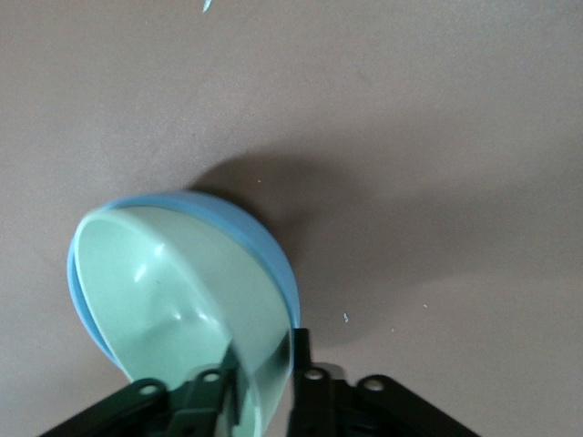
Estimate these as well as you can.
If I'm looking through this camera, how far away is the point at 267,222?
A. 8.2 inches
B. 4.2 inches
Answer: A
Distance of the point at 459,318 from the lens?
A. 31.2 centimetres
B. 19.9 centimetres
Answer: B
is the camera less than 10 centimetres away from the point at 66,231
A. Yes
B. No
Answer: B
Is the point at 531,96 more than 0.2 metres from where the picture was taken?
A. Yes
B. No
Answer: B
